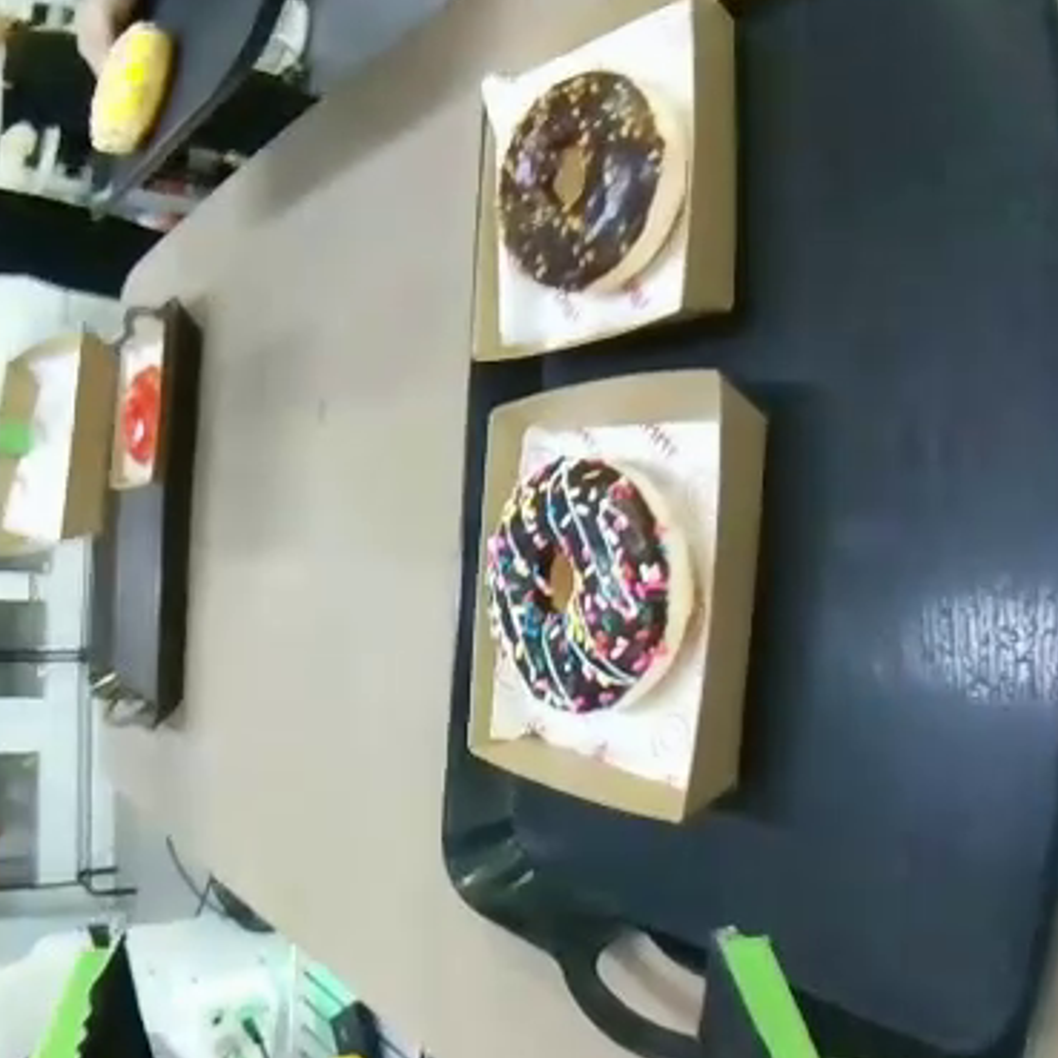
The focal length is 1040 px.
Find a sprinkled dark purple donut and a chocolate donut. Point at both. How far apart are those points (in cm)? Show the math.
Sprinkled dark purple donut: at (589, 652), depth ≈ 35.4 cm
Chocolate donut: at (597, 167), depth ≈ 35.3 cm
Gap across the image ≈ 18.2 cm
Depth gap = 35.4 - 35.3 = 0.1 cm
Total distance = sqrt(gap across the image^2 + depth gap^2) = sqrt(18.2^2 + 0.1^2) = 18.2 cm
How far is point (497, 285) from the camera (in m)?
0.423
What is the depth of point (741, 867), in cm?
33.8
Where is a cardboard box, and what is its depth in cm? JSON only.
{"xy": [660, 397], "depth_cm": 32.6}
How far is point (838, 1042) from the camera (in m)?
0.287
